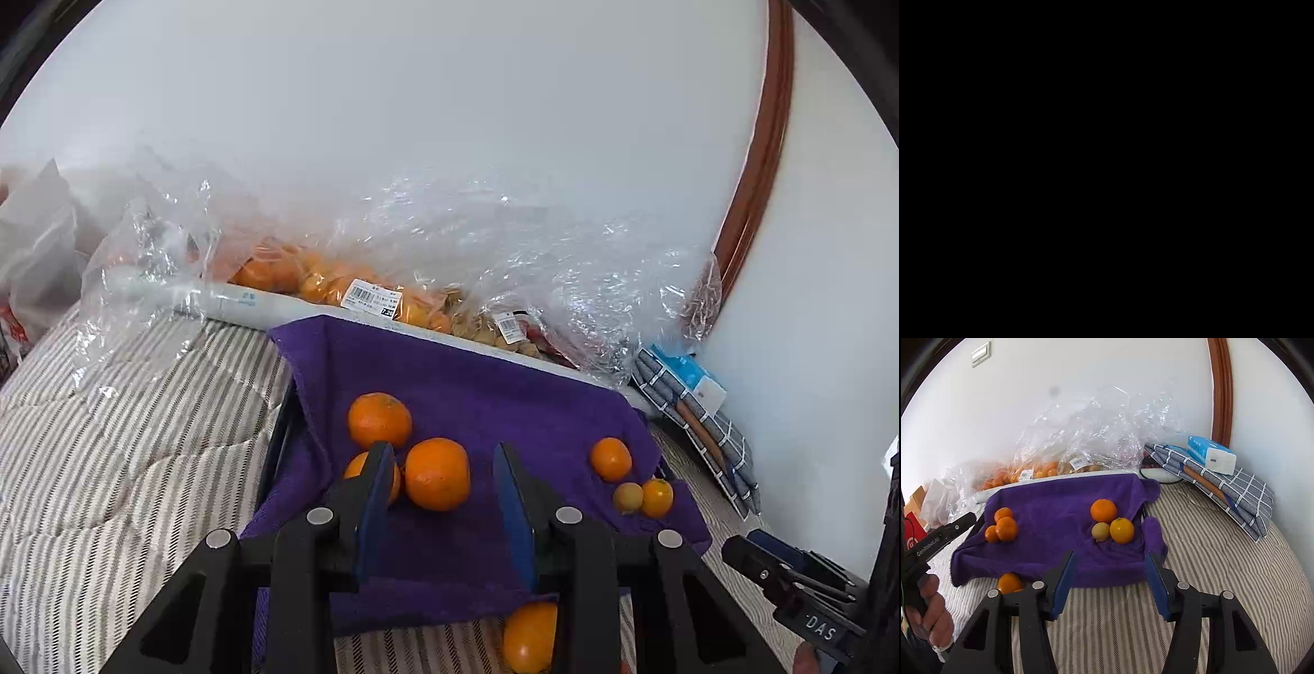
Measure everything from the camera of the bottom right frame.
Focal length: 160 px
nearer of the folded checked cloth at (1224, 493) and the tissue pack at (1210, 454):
The folded checked cloth.
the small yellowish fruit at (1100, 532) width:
25mm.
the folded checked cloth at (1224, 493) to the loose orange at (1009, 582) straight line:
353mm.
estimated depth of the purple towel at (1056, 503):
302mm.
